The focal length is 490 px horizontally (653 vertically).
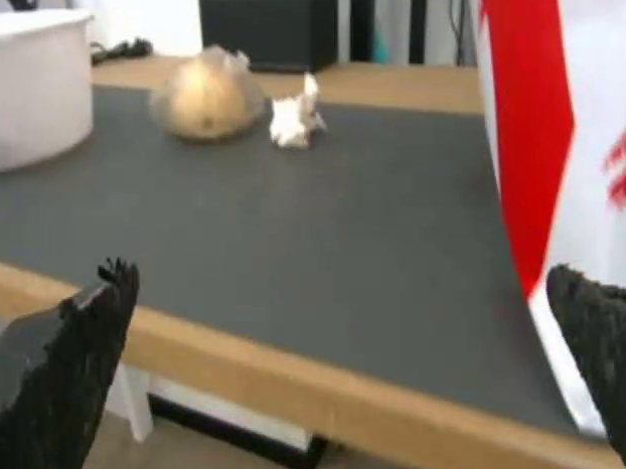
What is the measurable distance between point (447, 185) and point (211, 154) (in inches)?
8.45

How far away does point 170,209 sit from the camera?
0.36 metres

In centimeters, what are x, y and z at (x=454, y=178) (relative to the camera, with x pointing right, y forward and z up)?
(11.4, 40.3, 3.3)

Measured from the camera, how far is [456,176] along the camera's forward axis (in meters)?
0.41

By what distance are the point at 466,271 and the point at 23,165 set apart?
40.2 cm

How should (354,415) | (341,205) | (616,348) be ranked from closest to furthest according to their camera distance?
1. (616,348)
2. (354,415)
3. (341,205)

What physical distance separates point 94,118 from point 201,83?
0.19 metres

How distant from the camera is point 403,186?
38.9cm

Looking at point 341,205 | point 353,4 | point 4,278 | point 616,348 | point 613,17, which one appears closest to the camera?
point 616,348

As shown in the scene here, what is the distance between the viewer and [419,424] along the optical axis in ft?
0.62

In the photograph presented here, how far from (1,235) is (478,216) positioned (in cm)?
33.0

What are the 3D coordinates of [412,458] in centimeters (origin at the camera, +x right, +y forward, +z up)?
(4.0, 19.2, -6.7)

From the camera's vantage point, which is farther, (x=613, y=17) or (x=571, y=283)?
(x=613, y=17)

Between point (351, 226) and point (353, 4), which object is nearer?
point (351, 226)

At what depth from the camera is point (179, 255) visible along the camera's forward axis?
1.004ft

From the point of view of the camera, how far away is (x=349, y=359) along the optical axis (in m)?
0.22

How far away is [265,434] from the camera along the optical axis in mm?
1236

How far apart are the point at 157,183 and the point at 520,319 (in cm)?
28.9

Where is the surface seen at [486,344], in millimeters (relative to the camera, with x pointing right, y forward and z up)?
(82, 230, -39)

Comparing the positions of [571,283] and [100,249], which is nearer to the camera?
[571,283]

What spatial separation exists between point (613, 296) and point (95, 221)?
0.33 m

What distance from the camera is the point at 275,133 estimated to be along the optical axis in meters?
0.47

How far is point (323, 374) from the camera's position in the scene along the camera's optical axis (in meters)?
0.21
